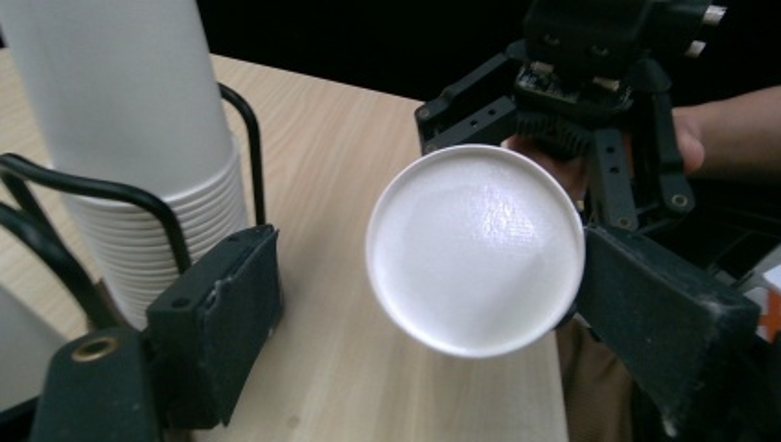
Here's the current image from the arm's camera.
**Would you mind estimating how wide the cup at pixel 476,245 is?
[A] 2.4 centimetres
[B] 5.3 centimetres
[C] 3.5 centimetres**
[B]

